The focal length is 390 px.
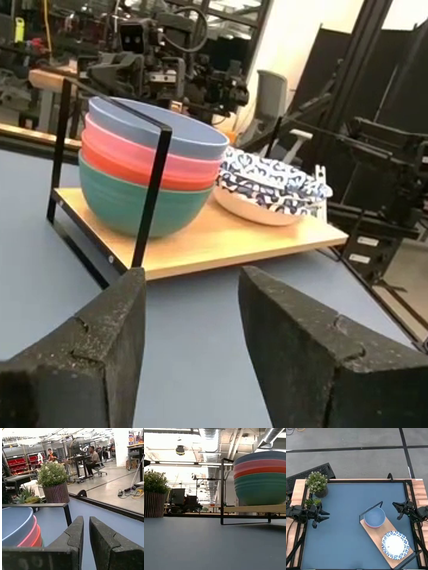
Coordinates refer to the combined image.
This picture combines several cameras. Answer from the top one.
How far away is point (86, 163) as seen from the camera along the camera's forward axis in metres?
0.360

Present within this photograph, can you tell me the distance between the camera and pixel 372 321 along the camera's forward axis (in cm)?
48.4

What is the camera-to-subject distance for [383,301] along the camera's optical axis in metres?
0.538

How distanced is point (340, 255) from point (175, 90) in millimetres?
362

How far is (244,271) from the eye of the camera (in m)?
0.104

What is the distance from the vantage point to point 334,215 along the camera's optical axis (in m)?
0.841

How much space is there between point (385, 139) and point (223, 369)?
0.750 m

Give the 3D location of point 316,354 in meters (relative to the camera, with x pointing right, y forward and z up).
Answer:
(0.017, 0.067, -0.024)

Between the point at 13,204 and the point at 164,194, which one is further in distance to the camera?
the point at 13,204

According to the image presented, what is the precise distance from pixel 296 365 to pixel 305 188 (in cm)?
48.7

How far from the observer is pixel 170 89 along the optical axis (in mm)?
557

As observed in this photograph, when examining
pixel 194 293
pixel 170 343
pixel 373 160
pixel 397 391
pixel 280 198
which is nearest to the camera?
pixel 397 391

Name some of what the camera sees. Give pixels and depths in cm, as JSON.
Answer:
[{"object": "shelf", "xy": [189, 258], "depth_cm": 41.0}]

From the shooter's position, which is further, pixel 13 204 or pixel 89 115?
pixel 13 204

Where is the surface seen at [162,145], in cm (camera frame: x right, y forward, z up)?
(-4.4, 31.7, 5.7)

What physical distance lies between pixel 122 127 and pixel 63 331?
0.287 metres

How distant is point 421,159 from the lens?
0.846 m

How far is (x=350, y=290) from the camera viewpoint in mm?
544
